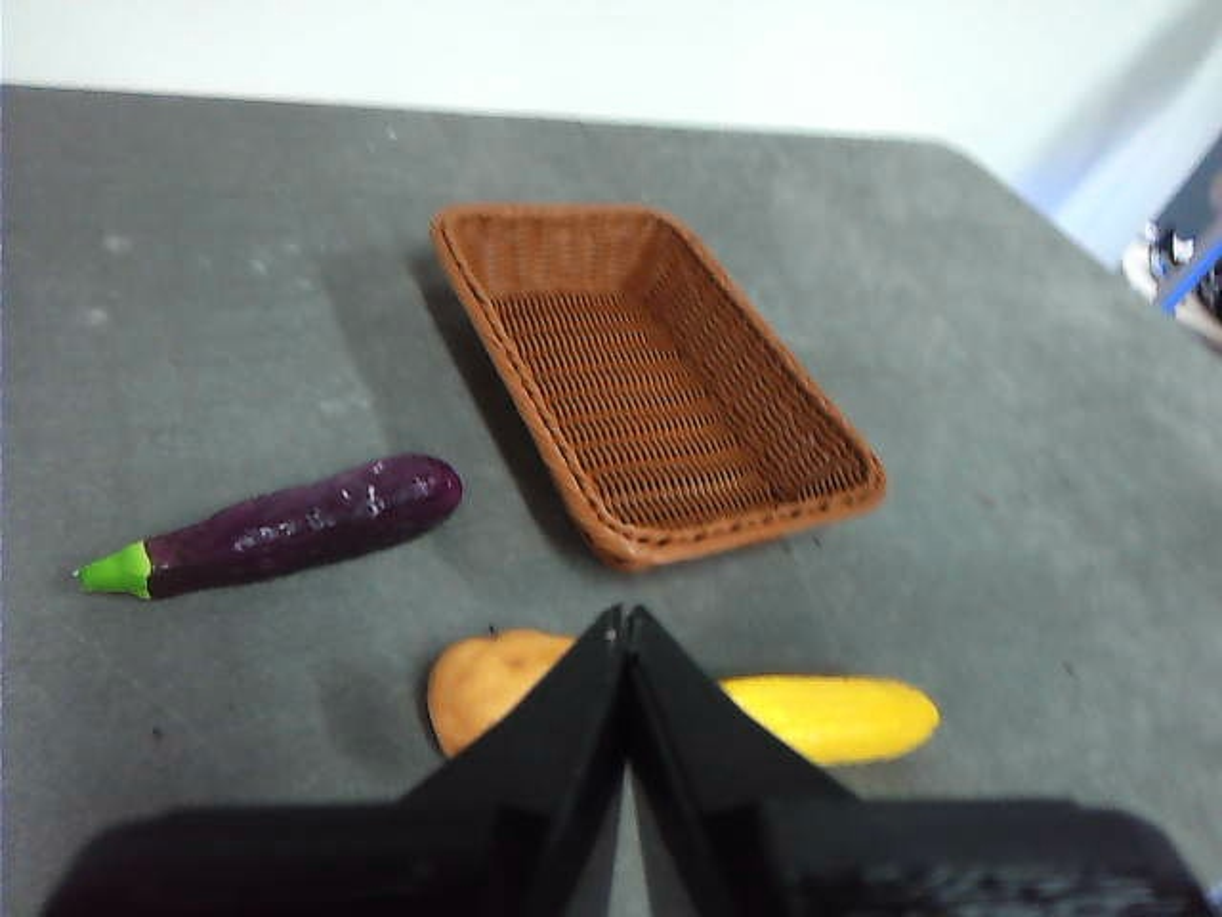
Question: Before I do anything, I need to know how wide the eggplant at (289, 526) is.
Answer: Roughly 0.039 metres

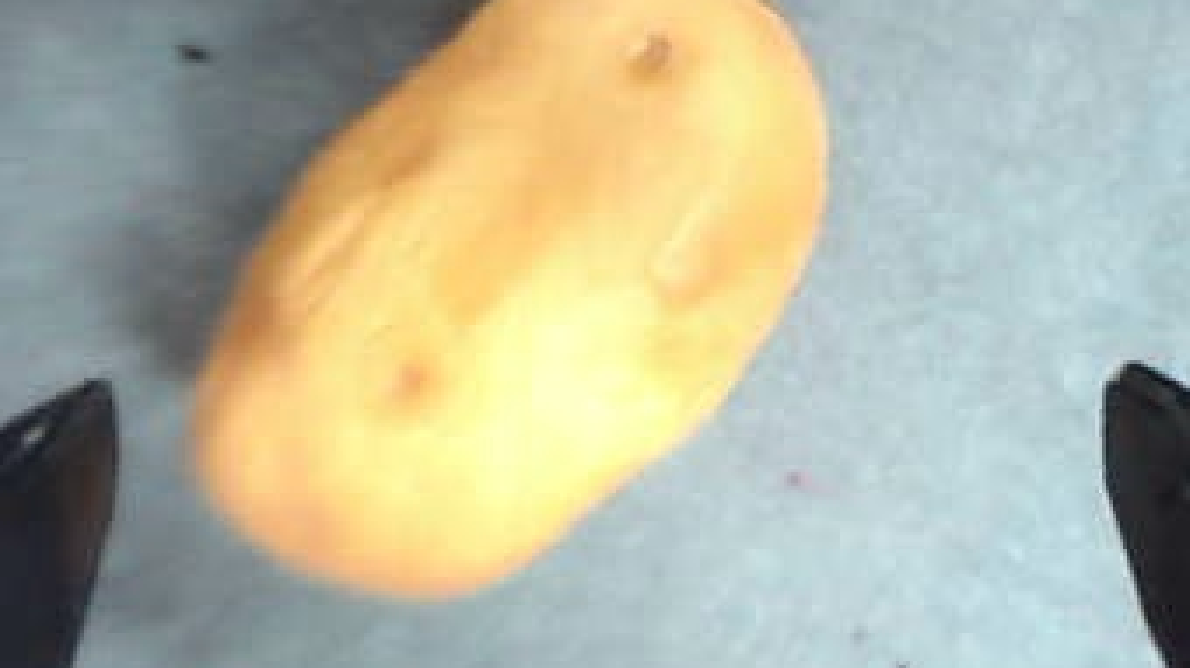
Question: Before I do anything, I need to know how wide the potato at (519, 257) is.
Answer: Roughly 0.058 metres

